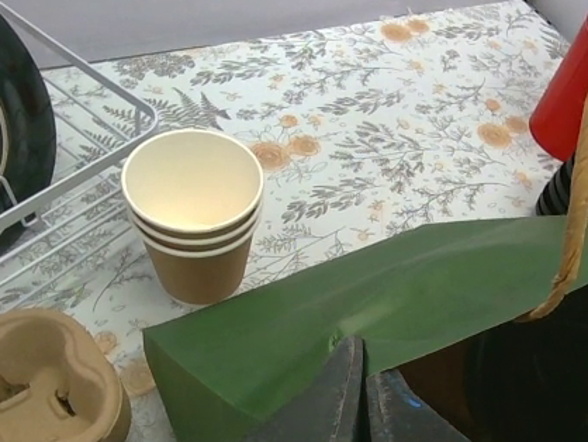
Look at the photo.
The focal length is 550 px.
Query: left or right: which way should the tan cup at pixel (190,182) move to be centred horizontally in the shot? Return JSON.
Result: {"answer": "right"}
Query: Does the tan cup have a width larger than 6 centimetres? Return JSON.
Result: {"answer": true}
